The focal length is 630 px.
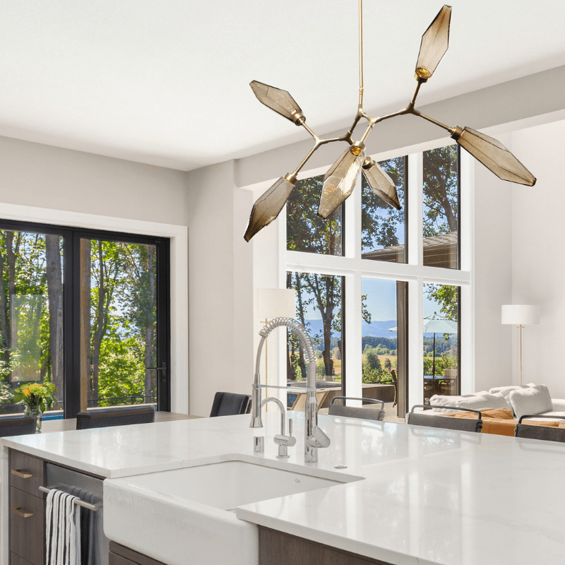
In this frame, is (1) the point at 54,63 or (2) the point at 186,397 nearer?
(1) the point at 54,63

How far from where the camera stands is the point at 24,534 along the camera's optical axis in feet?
7.54

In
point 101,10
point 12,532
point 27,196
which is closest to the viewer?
point 12,532

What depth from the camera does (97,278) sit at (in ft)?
18.3

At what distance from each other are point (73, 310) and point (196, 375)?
4.20 ft

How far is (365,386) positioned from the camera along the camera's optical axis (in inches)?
294

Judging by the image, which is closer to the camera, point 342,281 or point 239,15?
point 239,15

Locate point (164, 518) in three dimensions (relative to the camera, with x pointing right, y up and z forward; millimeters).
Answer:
(-287, -576, 1544)

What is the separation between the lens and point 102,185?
5527mm

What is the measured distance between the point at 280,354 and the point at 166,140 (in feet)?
8.11

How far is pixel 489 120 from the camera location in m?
4.01

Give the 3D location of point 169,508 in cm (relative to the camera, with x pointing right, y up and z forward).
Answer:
(-27, -54, 153)

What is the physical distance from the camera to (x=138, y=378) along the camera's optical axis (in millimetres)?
5824

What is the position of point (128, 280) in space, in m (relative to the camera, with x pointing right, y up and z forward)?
(-1.42, 0.02, 5.81)

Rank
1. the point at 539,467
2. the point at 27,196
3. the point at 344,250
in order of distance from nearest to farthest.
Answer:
the point at 539,467
the point at 27,196
the point at 344,250

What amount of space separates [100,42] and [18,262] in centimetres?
241

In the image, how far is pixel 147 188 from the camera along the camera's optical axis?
19.1ft

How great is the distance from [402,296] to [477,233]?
178 cm

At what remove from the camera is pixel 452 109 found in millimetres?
4203

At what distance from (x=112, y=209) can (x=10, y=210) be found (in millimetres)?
904

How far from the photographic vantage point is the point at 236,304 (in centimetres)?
561

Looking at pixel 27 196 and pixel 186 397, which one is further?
pixel 186 397

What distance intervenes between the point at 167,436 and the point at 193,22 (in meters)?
2.01
